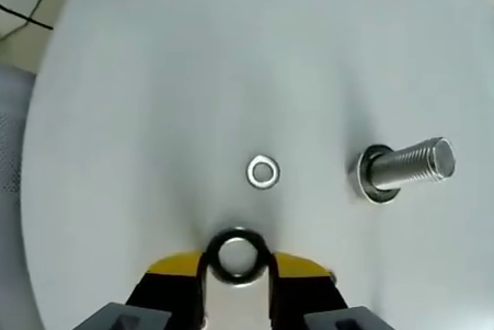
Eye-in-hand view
Working leftmost-first in the camera view, which should be grasped before the other, the large bolt at pixel (385,170) or the small washer at pixel (260,160)?
the small washer
If a cursor that belongs on the large bolt at pixel (385,170) sat on the small washer at pixel (260,160) instead, which way would it be off, left or right?
left
